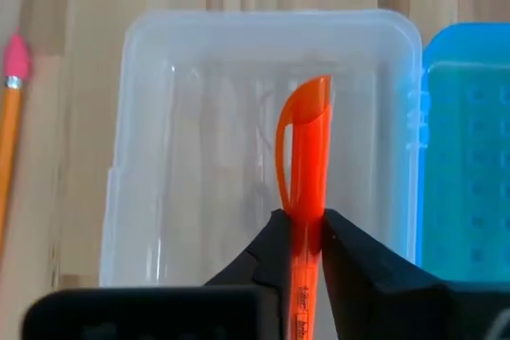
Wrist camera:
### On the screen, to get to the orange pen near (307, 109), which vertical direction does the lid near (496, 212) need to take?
Up

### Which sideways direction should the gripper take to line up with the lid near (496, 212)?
Right

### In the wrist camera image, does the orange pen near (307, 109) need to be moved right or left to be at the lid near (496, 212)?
Right

